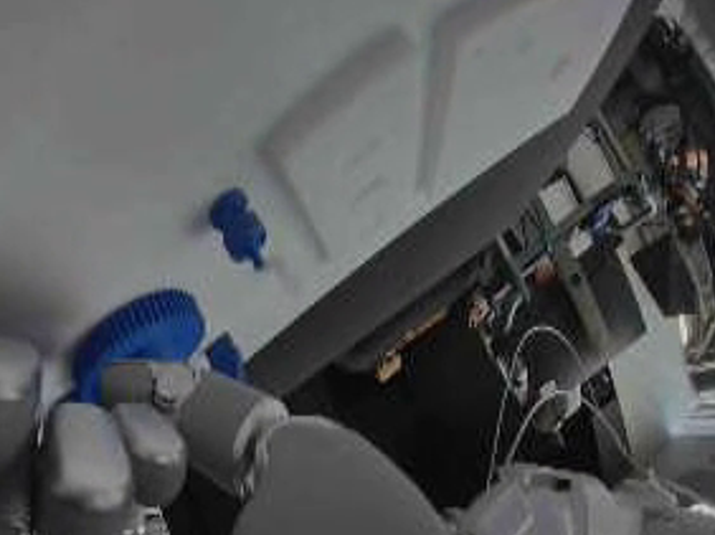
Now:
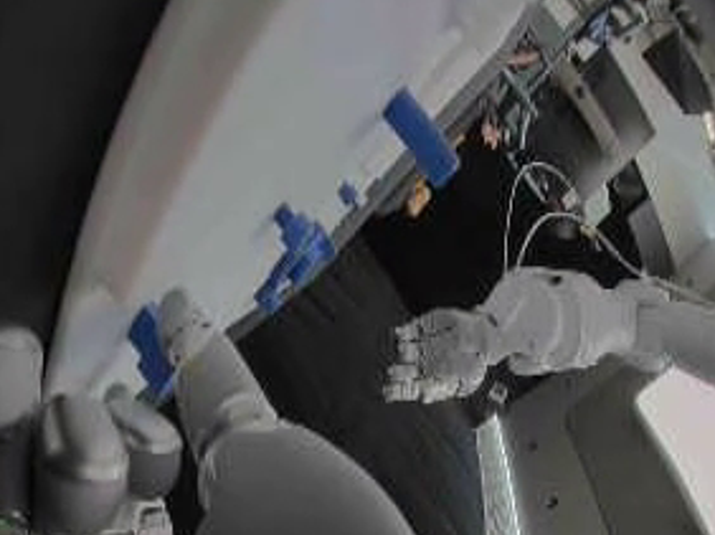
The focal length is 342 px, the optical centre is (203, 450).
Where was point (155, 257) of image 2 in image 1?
moved
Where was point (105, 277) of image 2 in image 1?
moved
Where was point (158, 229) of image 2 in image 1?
moved
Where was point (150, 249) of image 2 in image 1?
moved
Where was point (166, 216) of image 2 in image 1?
moved
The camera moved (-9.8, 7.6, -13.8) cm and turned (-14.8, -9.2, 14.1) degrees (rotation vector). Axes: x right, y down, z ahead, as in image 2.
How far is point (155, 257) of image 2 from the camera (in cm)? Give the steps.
Match in image 1: it moved, so can't triangulate
Depth ≈ 7.4 cm
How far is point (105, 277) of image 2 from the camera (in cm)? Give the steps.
Match in image 1: it moved, so can't triangulate
Depth ≈ 7.7 cm
